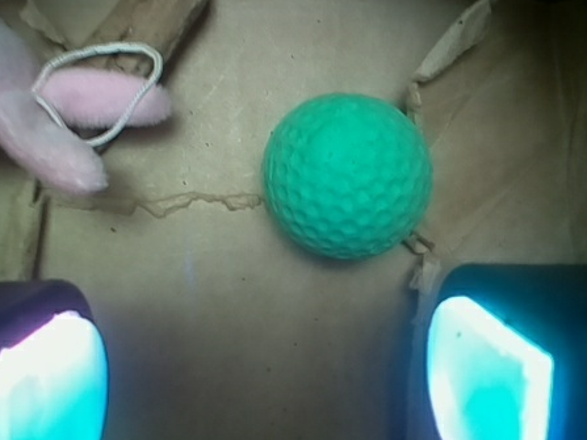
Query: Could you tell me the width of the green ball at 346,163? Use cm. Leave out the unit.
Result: 3.7
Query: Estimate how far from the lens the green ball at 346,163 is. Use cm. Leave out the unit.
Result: 8.8
